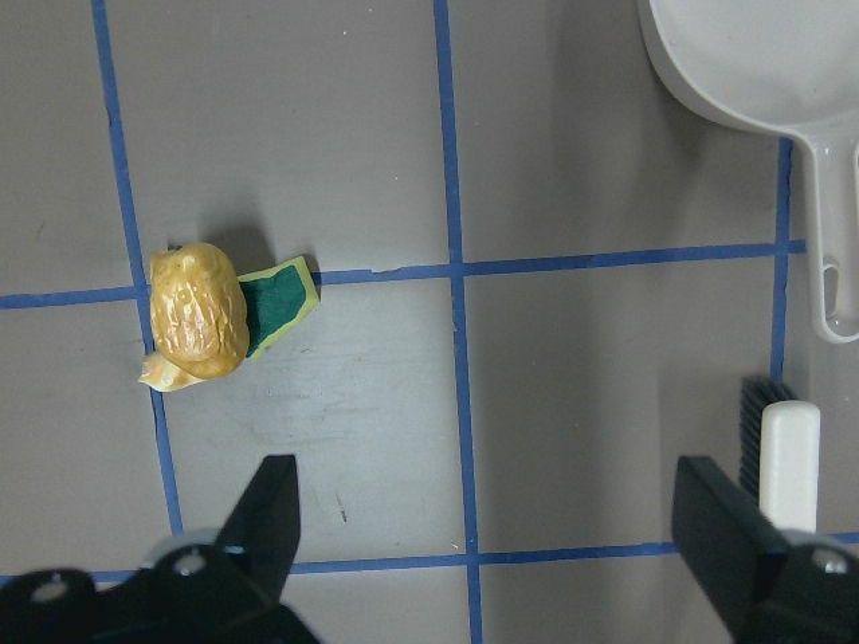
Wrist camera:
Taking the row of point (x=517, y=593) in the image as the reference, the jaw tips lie above it.
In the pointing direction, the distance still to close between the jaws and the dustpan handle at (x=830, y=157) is 24.9 centimeters.
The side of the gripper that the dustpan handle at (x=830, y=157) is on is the right.
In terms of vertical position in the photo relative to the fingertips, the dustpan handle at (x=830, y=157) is further up.
